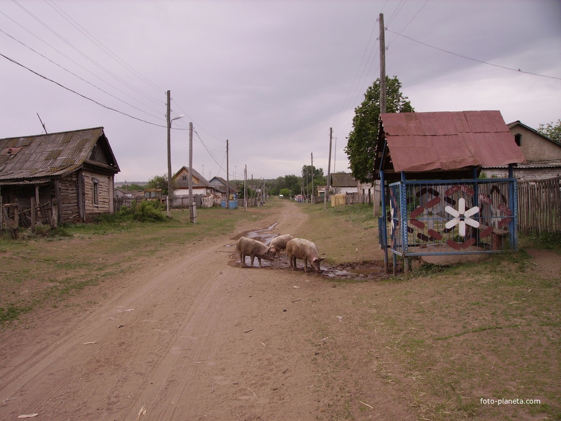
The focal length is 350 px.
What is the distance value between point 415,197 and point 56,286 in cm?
887

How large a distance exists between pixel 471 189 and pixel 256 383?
696 centimetres

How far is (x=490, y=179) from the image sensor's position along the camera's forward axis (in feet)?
27.8

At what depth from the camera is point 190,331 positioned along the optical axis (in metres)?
6.03

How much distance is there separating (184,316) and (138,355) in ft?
5.34

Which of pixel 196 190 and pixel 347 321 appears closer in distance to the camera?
pixel 347 321

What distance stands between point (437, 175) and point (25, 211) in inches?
659

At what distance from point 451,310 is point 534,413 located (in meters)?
2.64

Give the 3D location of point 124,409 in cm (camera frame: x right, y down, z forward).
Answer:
(-169, 215, 383)

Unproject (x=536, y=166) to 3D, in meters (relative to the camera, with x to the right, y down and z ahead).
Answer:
(19.11, -3.30, 26.44)

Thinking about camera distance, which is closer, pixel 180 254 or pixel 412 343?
pixel 412 343

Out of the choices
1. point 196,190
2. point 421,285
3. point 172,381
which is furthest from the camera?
point 196,190

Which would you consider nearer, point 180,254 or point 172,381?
point 172,381

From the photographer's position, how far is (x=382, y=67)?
1814cm

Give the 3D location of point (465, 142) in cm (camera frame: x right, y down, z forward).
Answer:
(461, -169, 883)

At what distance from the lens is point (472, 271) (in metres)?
7.60

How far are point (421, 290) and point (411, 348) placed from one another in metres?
2.75

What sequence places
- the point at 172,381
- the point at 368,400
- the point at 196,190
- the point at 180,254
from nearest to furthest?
the point at 368,400, the point at 172,381, the point at 180,254, the point at 196,190

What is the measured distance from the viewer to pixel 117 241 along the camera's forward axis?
16.1 m

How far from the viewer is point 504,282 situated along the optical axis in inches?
261

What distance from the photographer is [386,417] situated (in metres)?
3.44

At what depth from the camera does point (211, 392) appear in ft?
13.5

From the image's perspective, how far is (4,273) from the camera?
8.95m
